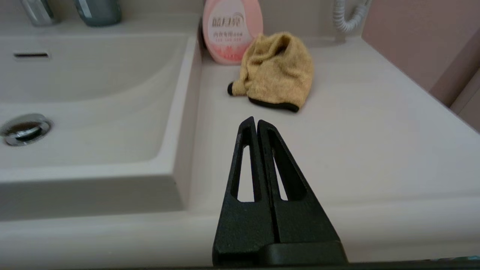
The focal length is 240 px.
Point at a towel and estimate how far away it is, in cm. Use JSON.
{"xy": [274, 81], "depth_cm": 36.9}
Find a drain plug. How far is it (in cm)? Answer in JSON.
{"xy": [27, 128], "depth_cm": 39.8}
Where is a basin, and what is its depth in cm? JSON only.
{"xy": [107, 79], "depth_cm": 45.9}
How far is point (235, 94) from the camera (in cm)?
38.0
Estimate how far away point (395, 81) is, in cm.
40.9
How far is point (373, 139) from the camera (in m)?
0.310
